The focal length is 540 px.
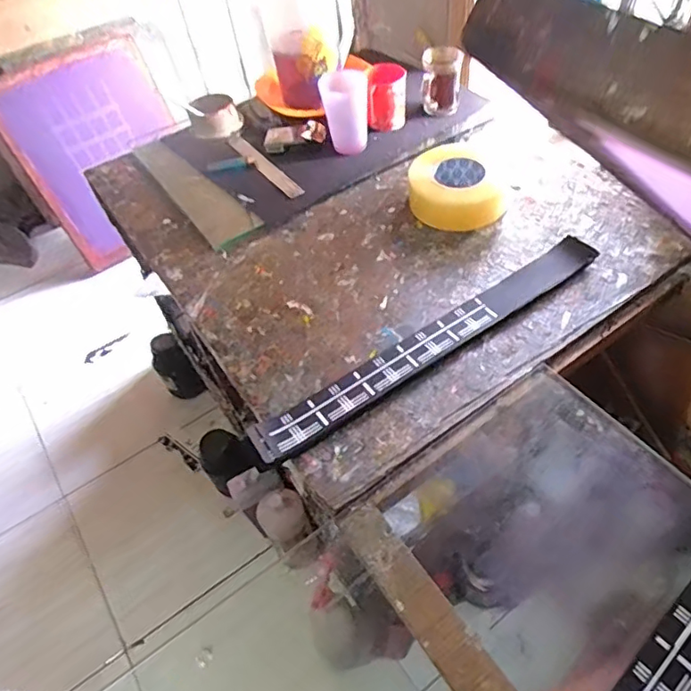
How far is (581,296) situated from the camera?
2.228ft

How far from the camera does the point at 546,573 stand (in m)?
0.98

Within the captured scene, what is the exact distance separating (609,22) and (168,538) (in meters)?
1.44

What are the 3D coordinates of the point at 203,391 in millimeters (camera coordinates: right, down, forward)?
(-354, 120, 1412)

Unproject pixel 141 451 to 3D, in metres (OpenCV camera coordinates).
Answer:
(-0.510, 0.270, 1.414)

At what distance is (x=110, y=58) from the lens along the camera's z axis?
5.405 feet

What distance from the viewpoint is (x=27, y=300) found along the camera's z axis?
184.9 cm

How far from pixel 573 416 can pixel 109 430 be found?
1.22 m

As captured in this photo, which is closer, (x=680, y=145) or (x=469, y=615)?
(x=680, y=145)

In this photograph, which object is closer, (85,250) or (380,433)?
(380,433)

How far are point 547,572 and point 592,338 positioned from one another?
55.9cm

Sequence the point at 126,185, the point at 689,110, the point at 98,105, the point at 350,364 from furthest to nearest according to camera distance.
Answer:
the point at 98,105, the point at 126,185, the point at 350,364, the point at 689,110

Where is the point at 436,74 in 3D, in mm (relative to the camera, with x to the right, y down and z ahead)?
(157, -458, 924)

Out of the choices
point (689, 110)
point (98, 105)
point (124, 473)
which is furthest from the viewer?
point (98, 105)

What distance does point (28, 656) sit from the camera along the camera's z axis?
168.8cm

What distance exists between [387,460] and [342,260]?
1.058 feet

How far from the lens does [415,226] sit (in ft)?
2.63

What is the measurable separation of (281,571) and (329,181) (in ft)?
2.50

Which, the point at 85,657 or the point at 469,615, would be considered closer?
the point at 469,615

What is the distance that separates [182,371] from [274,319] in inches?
29.40

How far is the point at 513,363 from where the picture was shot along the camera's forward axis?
0.63 metres

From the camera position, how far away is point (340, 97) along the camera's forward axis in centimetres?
88.0

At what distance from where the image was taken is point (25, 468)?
65.59 inches
